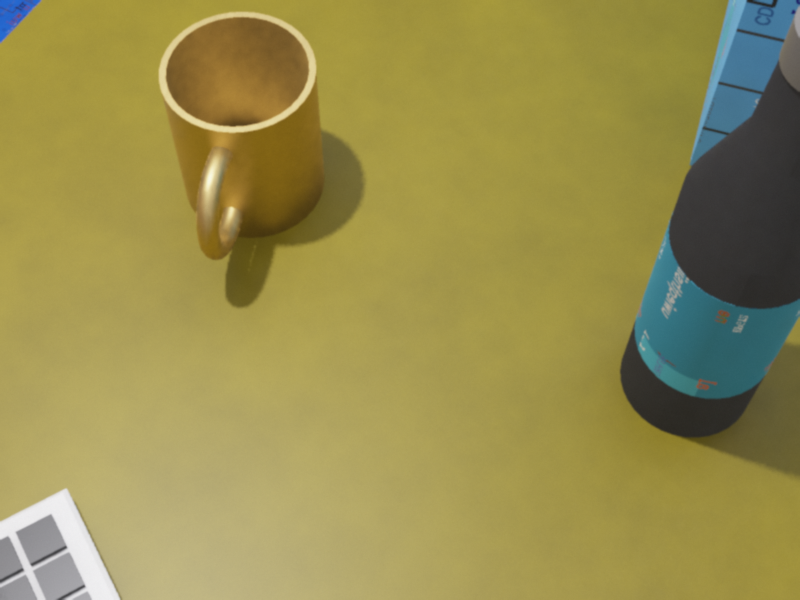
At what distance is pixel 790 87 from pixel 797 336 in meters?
0.225

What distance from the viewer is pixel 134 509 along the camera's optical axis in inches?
21.00

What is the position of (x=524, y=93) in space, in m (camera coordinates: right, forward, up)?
(0.066, 0.652, 0.109)

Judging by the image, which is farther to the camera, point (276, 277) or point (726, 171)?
point (276, 277)

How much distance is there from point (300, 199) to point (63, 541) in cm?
19.4

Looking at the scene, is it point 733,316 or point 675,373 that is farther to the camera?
point 675,373

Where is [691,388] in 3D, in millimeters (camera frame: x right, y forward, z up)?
(121, 514, -37)

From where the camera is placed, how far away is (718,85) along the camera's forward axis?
57.5 cm

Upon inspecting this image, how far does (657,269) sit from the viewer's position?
48.8 cm

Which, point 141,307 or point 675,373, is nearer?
point 675,373

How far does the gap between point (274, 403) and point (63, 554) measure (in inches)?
4.44

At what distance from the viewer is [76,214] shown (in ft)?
2.004

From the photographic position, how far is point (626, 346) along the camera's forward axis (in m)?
0.559

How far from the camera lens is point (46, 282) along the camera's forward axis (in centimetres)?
59.1

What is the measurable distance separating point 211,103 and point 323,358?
0.142 m

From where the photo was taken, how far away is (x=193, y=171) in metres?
0.572

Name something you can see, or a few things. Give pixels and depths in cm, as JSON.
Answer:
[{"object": "mug", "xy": [250, 160], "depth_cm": 55.1}]

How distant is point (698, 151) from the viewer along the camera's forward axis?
617 millimetres
